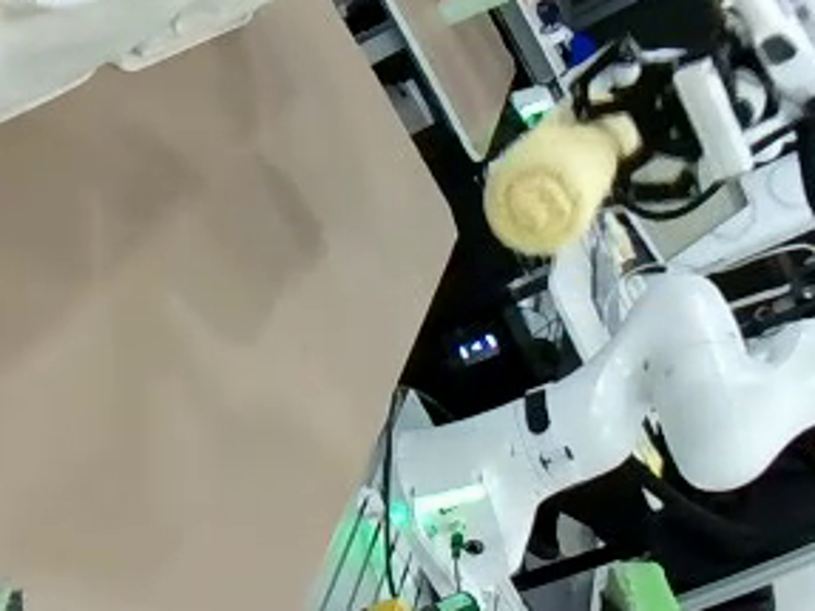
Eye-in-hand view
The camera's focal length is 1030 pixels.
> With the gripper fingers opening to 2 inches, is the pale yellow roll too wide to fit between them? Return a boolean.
True
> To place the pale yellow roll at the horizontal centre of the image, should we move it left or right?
left
